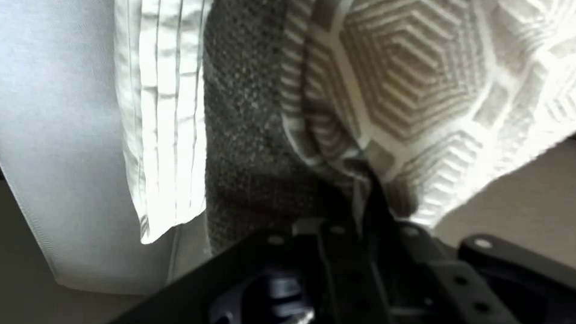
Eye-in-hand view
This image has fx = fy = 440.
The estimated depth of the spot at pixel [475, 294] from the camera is 10 centimetres.
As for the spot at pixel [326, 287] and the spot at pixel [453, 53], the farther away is the spot at pixel [453, 53].
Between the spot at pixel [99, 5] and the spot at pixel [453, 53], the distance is 36 centimetres.
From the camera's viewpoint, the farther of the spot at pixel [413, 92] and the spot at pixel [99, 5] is the spot at pixel [99, 5].
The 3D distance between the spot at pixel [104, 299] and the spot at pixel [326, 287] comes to 78 centimetres.
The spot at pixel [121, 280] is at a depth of 72 centimetres.
